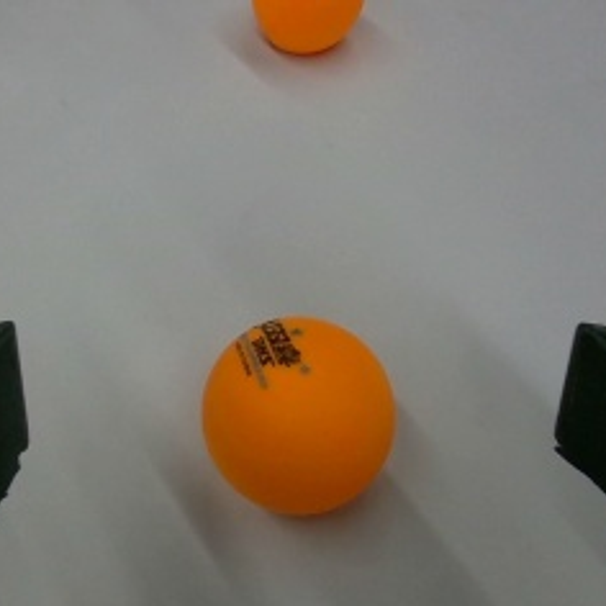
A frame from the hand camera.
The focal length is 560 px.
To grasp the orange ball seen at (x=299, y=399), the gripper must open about 0.037 m.
